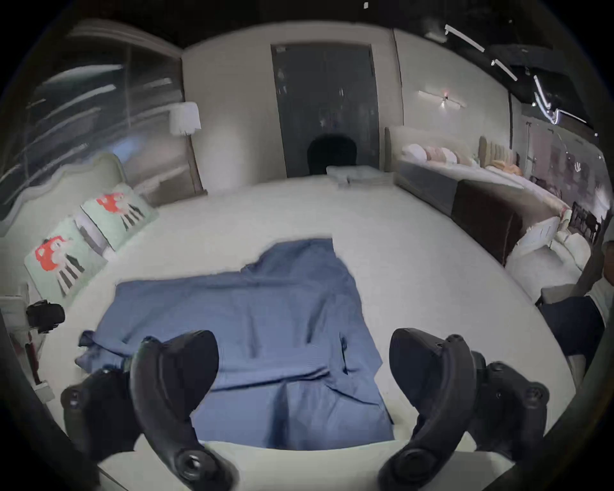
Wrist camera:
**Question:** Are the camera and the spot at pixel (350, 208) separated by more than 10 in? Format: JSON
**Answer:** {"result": true}

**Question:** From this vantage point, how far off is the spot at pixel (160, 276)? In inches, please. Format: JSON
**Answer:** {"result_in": 15.1}

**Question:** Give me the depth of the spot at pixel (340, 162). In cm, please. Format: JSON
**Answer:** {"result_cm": 157.8}

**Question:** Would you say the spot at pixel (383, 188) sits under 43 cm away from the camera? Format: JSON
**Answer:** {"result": false}

